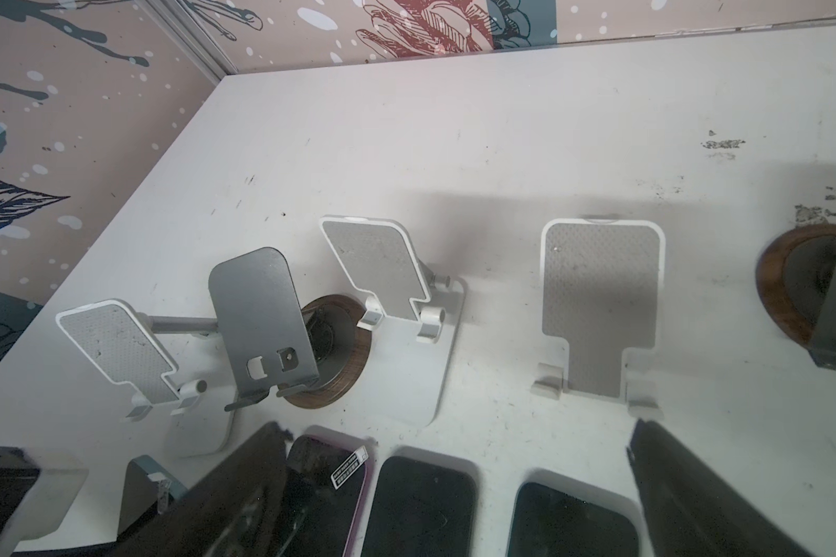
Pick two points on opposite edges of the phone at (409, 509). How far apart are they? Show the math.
True size ≈ 6.9 cm
Endpoints: (372, 505), (472, 518)
Size in pixels = √((472 − 372)² + (518 − 505)²) = 101 px
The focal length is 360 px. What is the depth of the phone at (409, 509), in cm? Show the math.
Depth = focal length × true size / size in pixels = 360 × 6.9 / 101 = 24.6 cm
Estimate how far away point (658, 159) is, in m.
0.318
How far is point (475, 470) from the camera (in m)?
0.242
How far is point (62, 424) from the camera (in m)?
0.362
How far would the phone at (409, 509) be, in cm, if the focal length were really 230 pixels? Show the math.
Depth = focal length × true size / size in pixels = 230 × 6.9 / 101 = 15.7 cm
